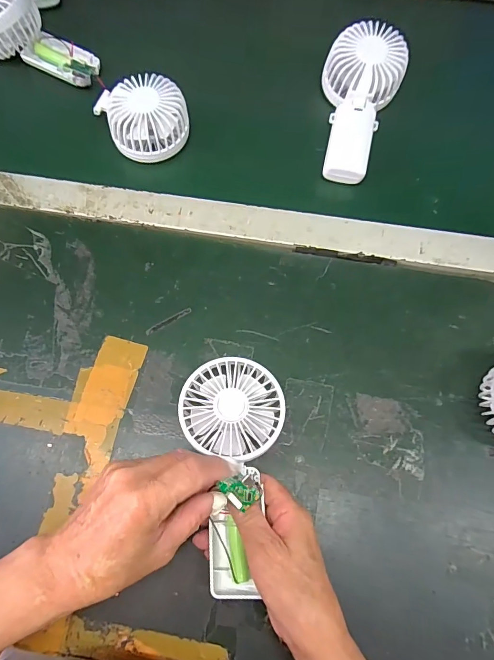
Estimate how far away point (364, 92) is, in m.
0.389
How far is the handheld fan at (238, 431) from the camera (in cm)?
29.7
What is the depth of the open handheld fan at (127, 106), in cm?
42.8
